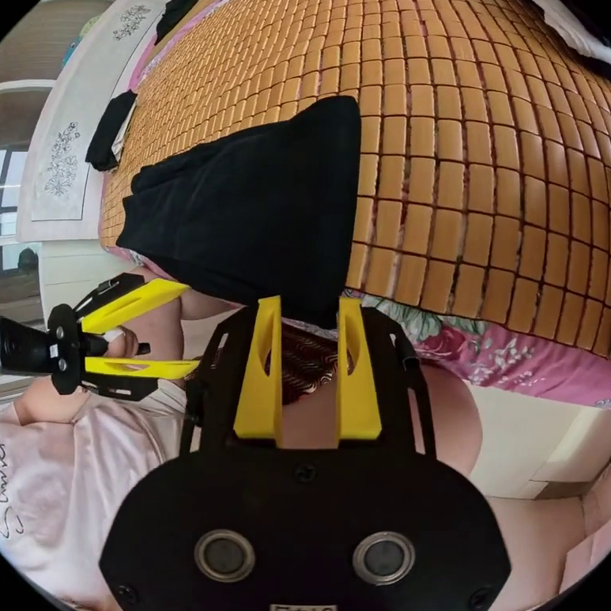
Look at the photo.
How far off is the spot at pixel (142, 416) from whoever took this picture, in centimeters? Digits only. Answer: 30.9
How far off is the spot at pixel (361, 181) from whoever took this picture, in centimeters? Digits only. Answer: 17.9
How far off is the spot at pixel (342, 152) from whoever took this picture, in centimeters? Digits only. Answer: 17.3
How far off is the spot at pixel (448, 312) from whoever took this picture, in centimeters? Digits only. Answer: 15.9
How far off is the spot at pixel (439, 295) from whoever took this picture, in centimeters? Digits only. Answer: 16.1
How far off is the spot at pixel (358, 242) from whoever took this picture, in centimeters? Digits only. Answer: 19.1
